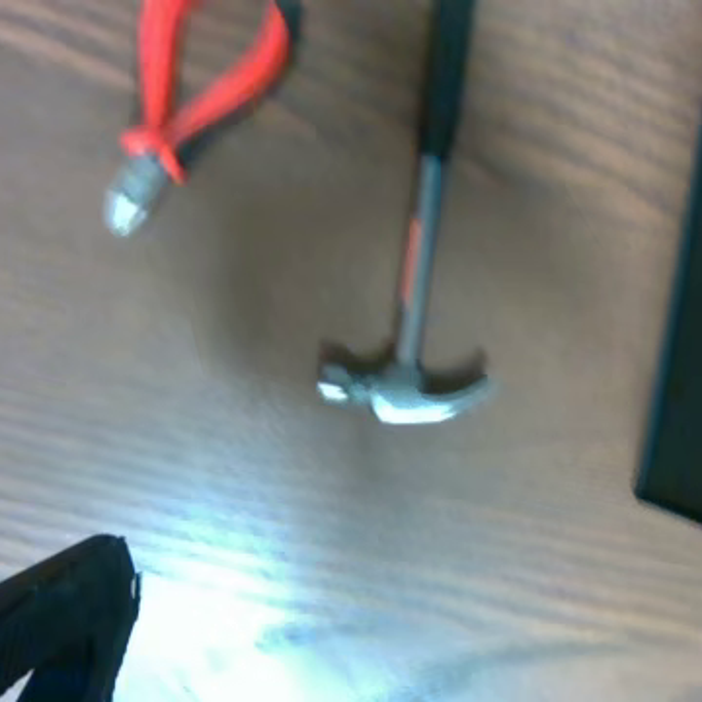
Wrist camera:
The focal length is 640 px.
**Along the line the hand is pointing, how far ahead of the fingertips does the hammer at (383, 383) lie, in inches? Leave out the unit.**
5.4

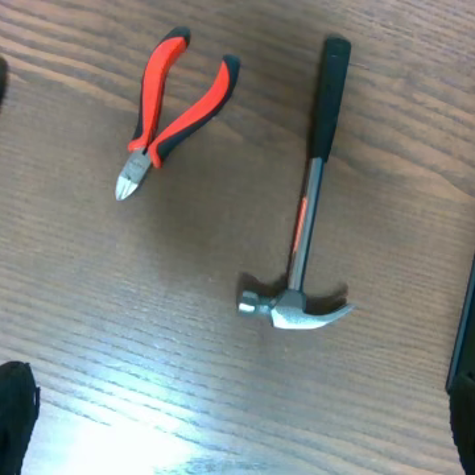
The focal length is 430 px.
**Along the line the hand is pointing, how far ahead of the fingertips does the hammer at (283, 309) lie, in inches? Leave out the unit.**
5.2

